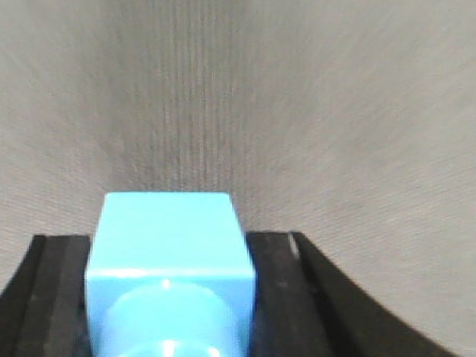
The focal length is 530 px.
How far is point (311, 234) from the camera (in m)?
0.20
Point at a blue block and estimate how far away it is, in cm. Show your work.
Pixel: (171, 276)
Edges: (86, 298), (254, 298)
Size in the image = 254 - 86 = 168 px
True size ~ 2.7 cm
Depth = focal length * true size / size in the image = 530 * 2.7 / 168 = 8.5 cm
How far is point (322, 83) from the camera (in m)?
0.19
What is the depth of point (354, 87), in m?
0.19
